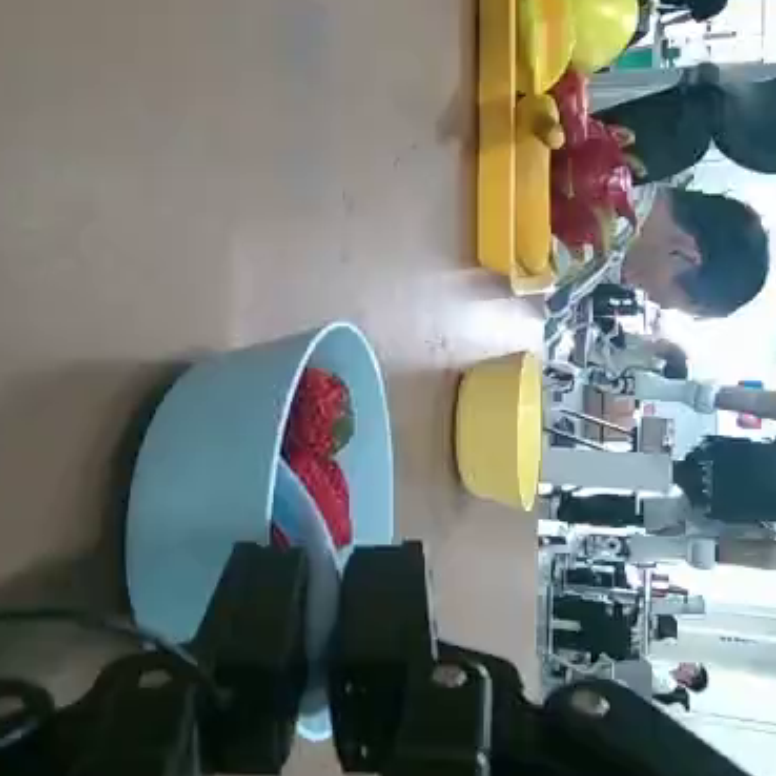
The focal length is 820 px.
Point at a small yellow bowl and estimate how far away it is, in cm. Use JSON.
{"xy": [497, 421], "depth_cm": 55.0}
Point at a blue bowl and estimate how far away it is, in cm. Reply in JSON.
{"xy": [209, 463], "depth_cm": 19.8}
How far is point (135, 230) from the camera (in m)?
0.226
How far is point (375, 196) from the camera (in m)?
0.414
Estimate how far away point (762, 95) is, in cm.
105.4
